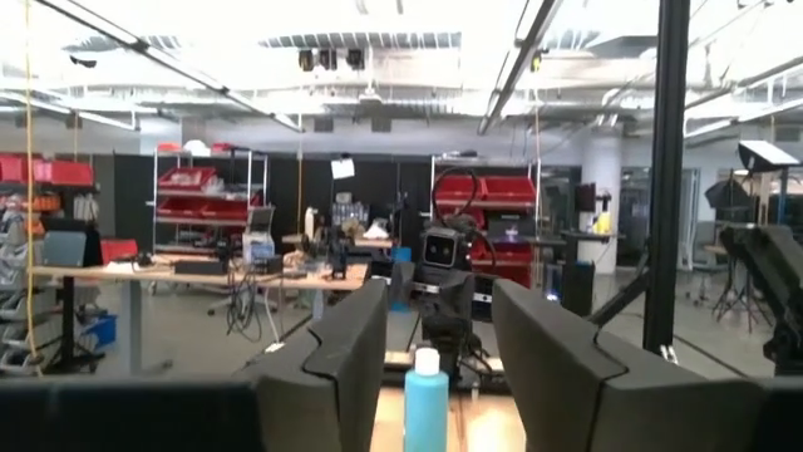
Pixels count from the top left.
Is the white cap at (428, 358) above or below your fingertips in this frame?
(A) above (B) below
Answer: B
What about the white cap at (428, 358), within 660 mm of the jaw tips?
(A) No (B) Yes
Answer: B
